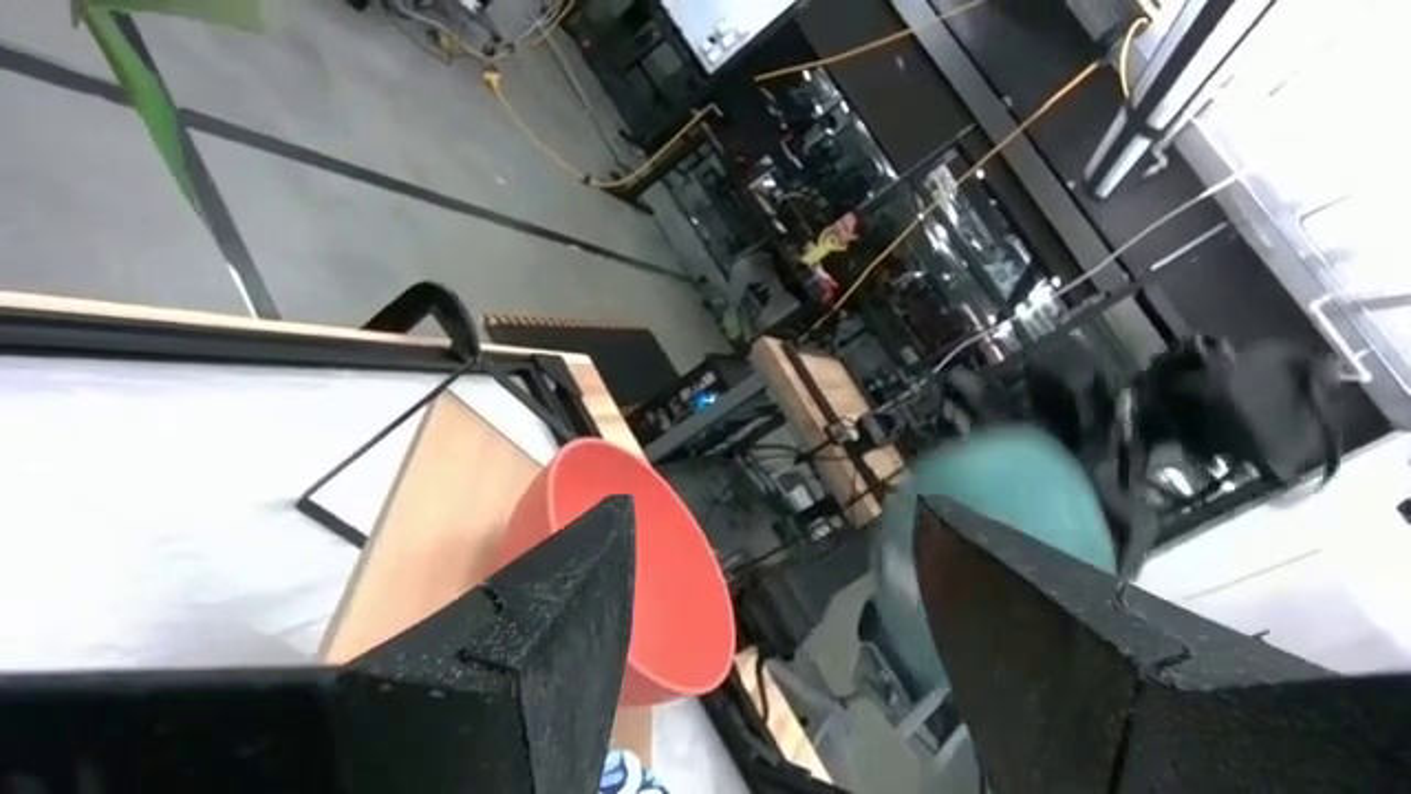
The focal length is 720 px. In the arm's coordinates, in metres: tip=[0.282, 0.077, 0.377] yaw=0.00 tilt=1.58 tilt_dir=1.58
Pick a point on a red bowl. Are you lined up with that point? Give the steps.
Red bowl: pixel (684, 614)
Spot straight below the gripper: below the image
Error right in the image ≈ 0.154 m
Error up in the image ≈ 0.274 m
Image right, in the arm's axes = (cos(yaw), sin(yaw)) = (cos(0.00), sin(0.00)) = (1.000, 0.000)
Image up, in the arm's axes = (-sin(yaw), cos(yaw)) = (0.000, 1.000)
Move = error right × image right + error up × image up = 0.154 × (1.000, 0.000) + 0.274 × (0.000, 1.000) = (0.154, 0.274) m
Goal = tip + move = (0.282, 0.077) + (0.154, 0.274) = (0.436, 0.351) m
Length of the move = √(0.154² + 0.274²) = 0.314 m
Lined up (within 0.02 m)? 0.314 ≥ 0.02, so no
